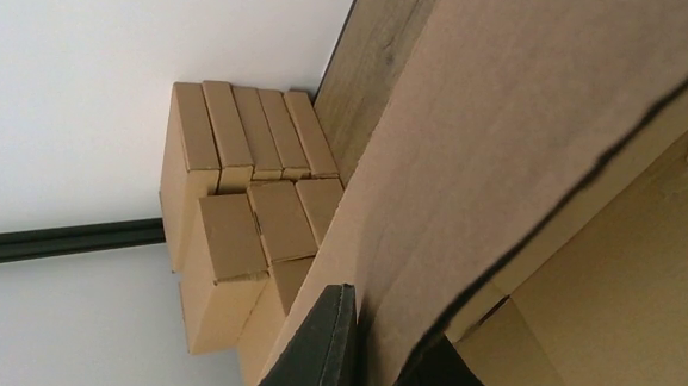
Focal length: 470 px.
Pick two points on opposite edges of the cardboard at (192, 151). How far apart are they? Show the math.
True span ≈ 22.0 cm
Edge pixels: (180, 270), (200, 86)
Span in the image = √((200 − 180)² + (270 − 86)²) = 185 px
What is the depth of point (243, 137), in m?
0.513
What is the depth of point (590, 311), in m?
0.270
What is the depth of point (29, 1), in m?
0.411
